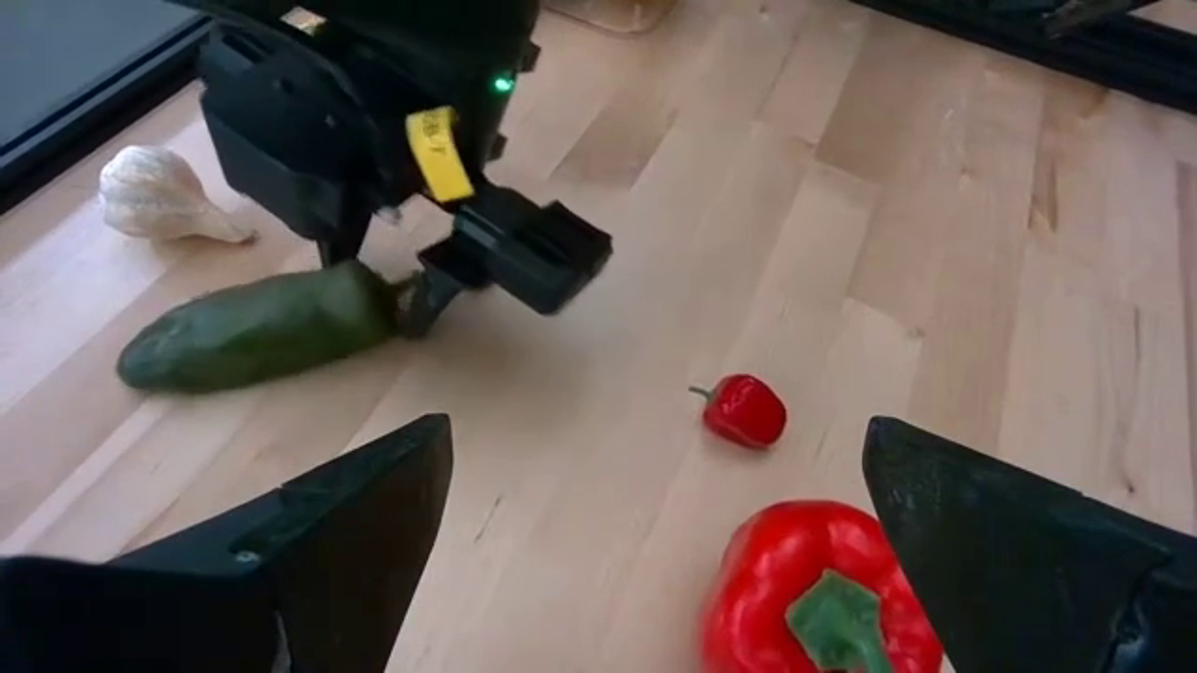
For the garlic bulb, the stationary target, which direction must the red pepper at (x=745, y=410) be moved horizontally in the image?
Left
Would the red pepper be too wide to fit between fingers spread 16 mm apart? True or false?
True
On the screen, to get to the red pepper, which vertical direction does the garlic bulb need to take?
Down
